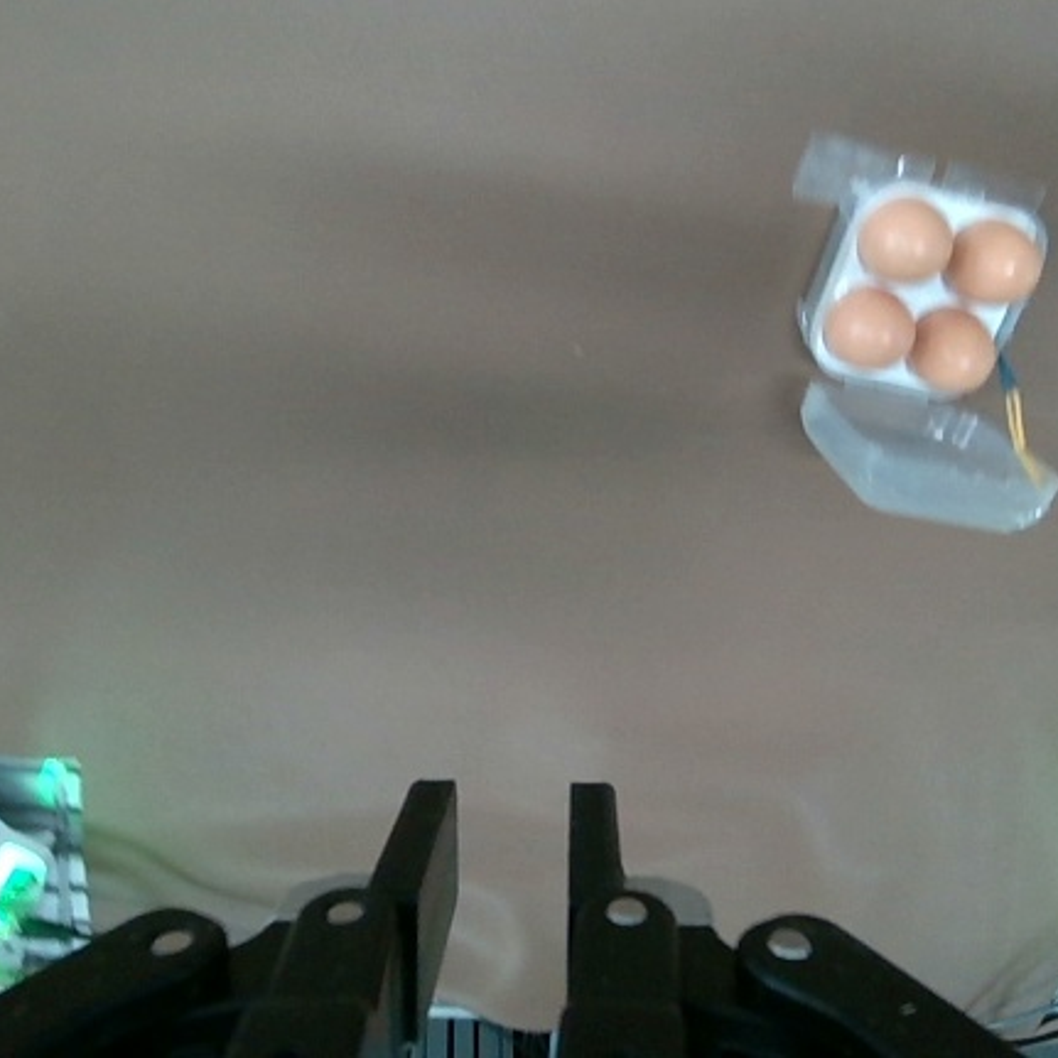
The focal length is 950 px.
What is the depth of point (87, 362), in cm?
47.6
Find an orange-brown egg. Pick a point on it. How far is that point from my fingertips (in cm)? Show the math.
Where the fingertips would meet: at (512, 839), depth ≈ 16.4 cm
Orange-brown egg: at (904, 236), depth ≈ 45.1 cm
Forward = object depth - fingertip depth = 45.1 - 16.4 = 28.7 cm
Right of the fingertips ≈ 16.8 cm
Down from the fingertips ≈ -17.8 cm
Straight-line distance = √(forward² + right² + down²) = √(28.7² + 16.8² + (-17.8)²) = 37.7 cm
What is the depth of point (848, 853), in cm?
74.6
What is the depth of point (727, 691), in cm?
64.2
